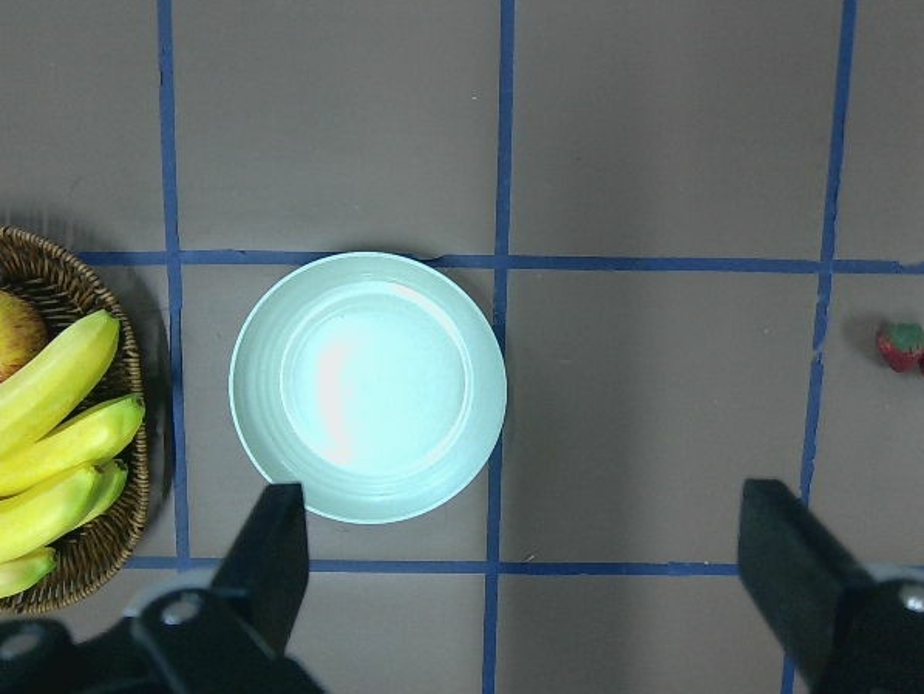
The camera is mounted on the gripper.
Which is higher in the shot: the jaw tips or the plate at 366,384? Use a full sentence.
In the shot, the plate at 366,384 appears higher than the jaw tips.

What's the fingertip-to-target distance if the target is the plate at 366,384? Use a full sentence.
Measured at the fingertips, my distance to the plate at 366,384 is 38.2 centimeters.

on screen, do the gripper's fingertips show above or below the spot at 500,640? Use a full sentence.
The gripper's fingertips appear above the spot at 500,640 in the 2D image.

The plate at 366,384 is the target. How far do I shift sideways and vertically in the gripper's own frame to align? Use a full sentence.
The sideways and vertical offset from the gripper's axis to the plate at 366,384 is 9.5 centimeters to the left and 8.4 centimeters down.

